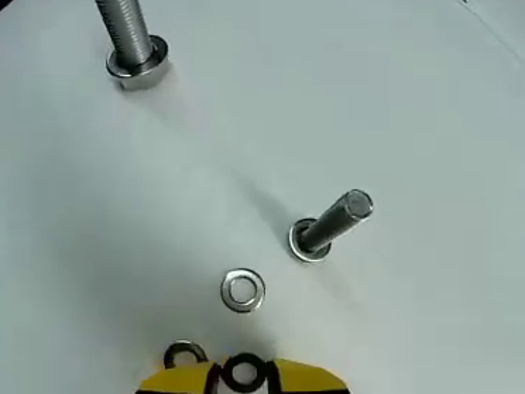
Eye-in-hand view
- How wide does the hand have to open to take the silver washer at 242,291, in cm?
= 1.9
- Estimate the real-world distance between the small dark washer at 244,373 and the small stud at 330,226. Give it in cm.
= 7.5
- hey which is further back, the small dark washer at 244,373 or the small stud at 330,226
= small dark washer
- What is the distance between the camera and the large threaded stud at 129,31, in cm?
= 11.5
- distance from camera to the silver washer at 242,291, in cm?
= 13.0
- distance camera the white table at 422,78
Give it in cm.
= 15.8
